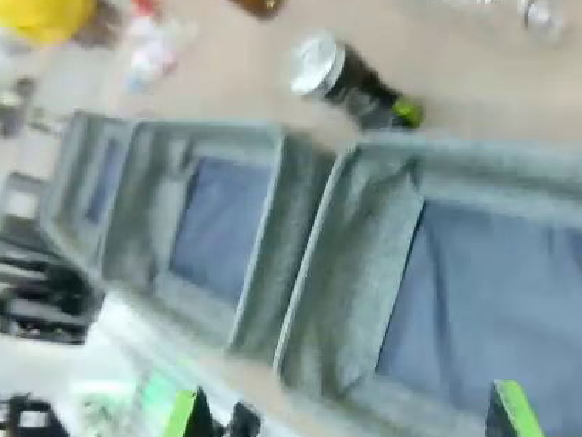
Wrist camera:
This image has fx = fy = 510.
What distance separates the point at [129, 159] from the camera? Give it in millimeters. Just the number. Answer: 636
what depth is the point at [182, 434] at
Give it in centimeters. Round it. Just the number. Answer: 11
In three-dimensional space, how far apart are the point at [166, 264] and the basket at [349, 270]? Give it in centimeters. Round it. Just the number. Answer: 31
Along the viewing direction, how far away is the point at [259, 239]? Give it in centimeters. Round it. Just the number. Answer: 43
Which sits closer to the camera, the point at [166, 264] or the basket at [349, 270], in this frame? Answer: basket at [349, 270]
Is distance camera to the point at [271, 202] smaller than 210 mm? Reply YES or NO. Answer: NO
